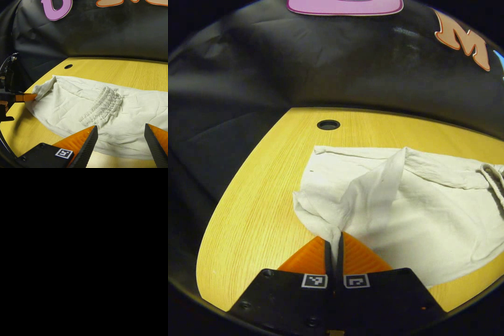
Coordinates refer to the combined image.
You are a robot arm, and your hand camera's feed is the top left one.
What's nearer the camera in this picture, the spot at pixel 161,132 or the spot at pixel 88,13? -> The spot at pixel 161,132
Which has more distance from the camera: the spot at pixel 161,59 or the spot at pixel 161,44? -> The spot at pixel 161,59
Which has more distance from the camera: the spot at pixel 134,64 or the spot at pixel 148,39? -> The spot at pixel 134,64
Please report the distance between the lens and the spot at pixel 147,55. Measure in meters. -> 0.335m
